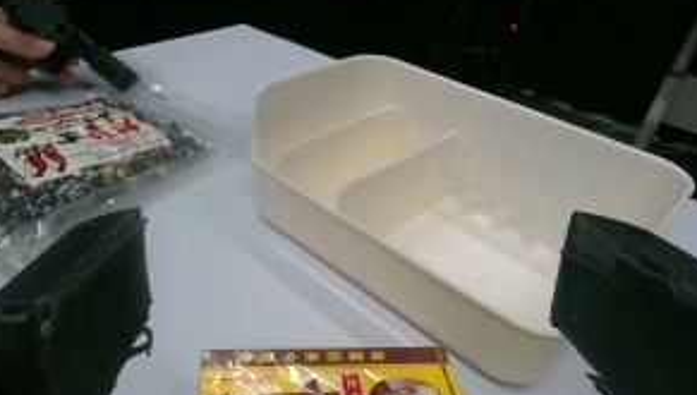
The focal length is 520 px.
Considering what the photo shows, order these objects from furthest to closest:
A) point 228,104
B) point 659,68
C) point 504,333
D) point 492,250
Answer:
point 659,68 > point 228,104 > point 492,250 > point 504,333

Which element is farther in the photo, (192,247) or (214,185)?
(214,185)

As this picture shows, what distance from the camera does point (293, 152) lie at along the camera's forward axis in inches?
13.26

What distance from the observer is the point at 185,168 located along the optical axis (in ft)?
1.36

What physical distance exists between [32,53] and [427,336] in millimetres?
422

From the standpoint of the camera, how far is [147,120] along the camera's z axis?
434 mm

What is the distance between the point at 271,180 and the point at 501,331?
16.4cm

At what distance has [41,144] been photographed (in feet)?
1.18

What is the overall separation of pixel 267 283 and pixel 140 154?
15.7 centimetres

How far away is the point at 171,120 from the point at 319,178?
0.594 feet

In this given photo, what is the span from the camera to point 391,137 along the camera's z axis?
0.41 metres

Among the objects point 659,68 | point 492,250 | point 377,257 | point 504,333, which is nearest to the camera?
point 504,333

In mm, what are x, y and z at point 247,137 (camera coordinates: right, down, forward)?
(-92, -55, 471)

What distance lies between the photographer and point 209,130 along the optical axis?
475 millimetres

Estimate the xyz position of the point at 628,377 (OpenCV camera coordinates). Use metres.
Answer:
(0.042, 0.027, 0.081)

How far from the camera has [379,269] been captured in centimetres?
29.8

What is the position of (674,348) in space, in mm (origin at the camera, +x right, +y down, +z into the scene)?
(43, 20, 72)

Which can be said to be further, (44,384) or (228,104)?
(228,104)

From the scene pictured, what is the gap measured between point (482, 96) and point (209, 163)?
0.22 metres

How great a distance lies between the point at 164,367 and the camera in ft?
0.84

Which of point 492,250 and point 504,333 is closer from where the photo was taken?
point 504,333

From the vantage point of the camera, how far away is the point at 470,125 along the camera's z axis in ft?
1.25

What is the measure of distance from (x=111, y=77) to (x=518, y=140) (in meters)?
0.37
